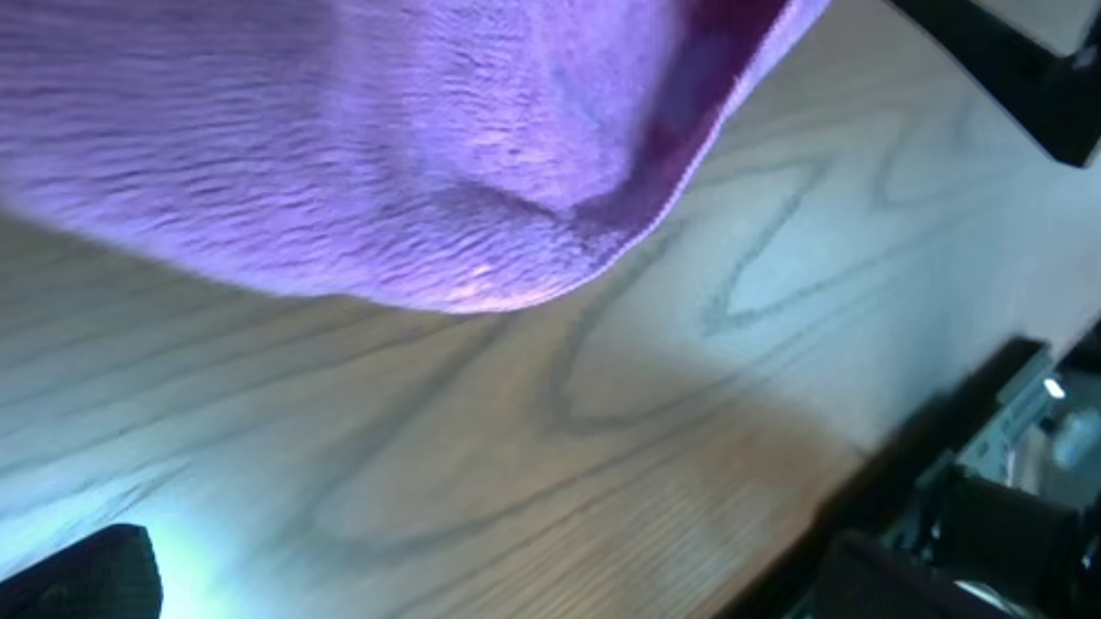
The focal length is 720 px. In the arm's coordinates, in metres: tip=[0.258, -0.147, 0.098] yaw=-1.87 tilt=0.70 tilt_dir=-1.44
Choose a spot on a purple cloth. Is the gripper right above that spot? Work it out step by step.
Purple cloth: pixel (381, 107)
Spot straight below the gripper: (212, 378)
Error right in the image: about 0.044 m
Error up in the image: about 0.069 m
Image right, in the arm's axes = (cos(yaw), sin(yaw)) = (cos(-1.87), sin(-1.87)) = (-0.295, -0.956)
Image up, in the arm's axes = (-sin(yaw), cos(yaw)) = (0.956, -0.295)
Move = error right * image right + error up * image up = 0.044 * (-0.295, -0.956) + 0.069 * (0.956, -0.295) = (0.053, -0.062) m
Goal = tip + move = (0.258, -0.147) + (0.053, -0.062) = (0.311, -0.209) m
Length of the move = sqrt(0.053^2 + (-0.062)^2) = 0.082 m
Lined up (within 0.02 m)? 0.082 >= 0.02, so no
